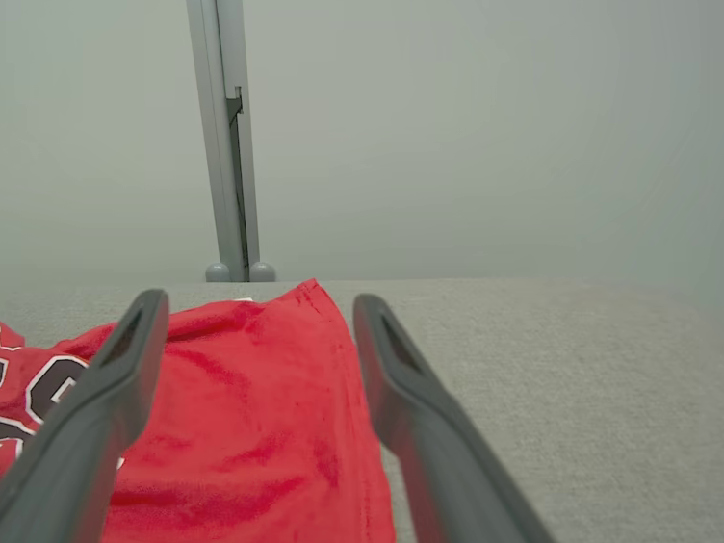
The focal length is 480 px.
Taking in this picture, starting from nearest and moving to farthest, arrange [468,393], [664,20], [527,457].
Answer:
[527,457] → [468,393] → [664,20]

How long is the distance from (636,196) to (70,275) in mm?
825

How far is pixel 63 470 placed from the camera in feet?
0.18

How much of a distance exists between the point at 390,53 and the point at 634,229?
414mm

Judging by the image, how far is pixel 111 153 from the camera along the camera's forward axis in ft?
1.99

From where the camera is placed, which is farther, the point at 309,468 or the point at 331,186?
the point at 331,186

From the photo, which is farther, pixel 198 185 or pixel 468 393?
pixel 198 185

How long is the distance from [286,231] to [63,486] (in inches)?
25.27

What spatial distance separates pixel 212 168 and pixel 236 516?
1.726ft

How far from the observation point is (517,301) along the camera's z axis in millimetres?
405

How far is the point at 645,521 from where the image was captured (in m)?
0.23

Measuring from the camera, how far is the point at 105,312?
0.36 m

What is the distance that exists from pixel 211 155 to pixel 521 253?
459mm

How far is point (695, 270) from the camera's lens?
75.2 cm

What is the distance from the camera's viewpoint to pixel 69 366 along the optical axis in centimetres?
24.4

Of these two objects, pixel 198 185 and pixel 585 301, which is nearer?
pixel 585 301

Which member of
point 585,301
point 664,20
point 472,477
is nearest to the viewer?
point 472,477

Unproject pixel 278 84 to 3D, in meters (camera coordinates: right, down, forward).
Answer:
(-0.106, -0.239, 0.595)

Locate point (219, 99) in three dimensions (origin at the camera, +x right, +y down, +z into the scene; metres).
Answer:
(-0.186, -0.227, 0.598)

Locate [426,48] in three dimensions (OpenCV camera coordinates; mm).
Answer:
(74, -268, 593)

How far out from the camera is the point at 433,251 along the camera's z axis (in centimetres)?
71.7

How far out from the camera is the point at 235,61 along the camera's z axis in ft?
1.90
